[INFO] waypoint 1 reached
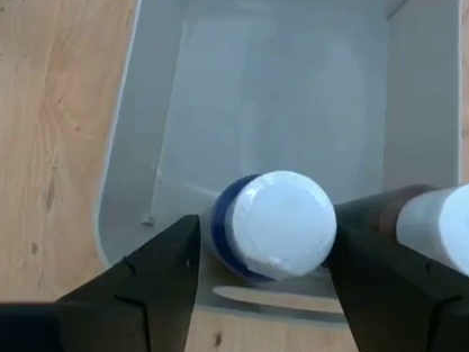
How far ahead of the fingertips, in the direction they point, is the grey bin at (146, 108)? about 6.4 centimeters
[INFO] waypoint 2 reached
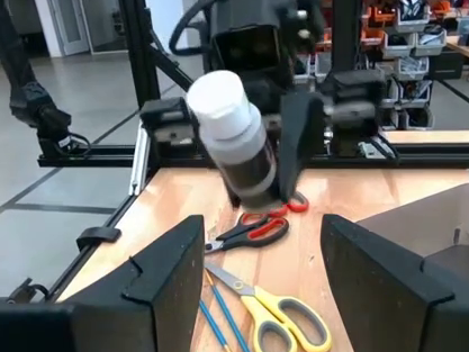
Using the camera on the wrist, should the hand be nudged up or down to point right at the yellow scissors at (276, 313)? down
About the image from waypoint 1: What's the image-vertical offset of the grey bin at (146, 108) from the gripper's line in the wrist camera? 2.4 centimeters up
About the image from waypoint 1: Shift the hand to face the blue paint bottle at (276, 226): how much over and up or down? 0.2 centimeters to the right, then 1.1 centimeters up
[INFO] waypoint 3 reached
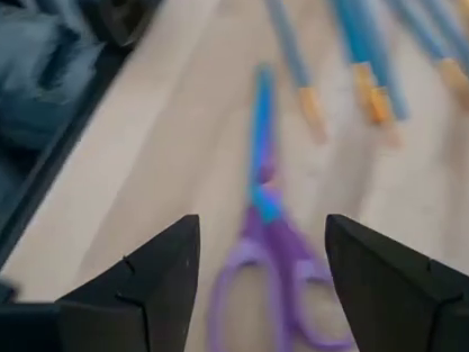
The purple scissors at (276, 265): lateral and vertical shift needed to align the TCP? 1.5 centimeters to the right, then 5.8 centimeters down
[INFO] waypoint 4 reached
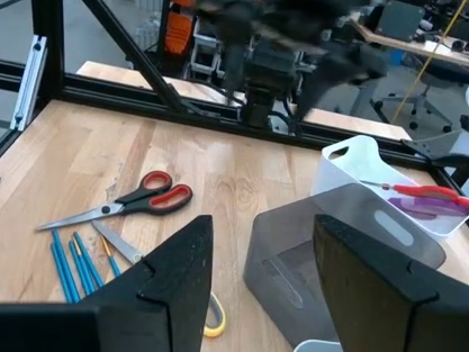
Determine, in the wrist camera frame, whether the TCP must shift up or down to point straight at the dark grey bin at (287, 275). down
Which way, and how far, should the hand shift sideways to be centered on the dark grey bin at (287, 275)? 4.9 centimeters to the right
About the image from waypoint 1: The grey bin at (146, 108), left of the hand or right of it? left
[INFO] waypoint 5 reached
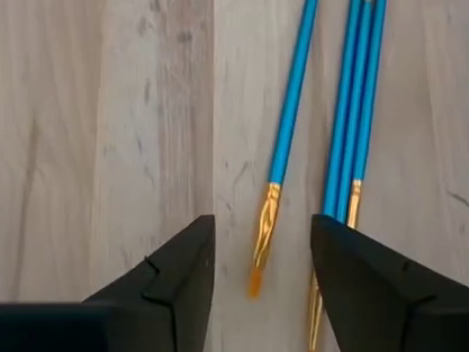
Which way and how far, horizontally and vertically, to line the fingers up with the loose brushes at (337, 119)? 3.4 centimeters to the right, then 2.3 centimeters up
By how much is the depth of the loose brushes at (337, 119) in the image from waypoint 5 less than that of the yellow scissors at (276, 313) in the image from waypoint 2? 22.7 centimeters
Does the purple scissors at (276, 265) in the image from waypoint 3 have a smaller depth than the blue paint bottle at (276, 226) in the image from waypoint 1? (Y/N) N
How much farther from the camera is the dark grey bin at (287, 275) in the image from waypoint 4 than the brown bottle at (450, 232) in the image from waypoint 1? 26.1 centimeters
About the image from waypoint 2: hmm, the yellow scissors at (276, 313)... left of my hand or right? right
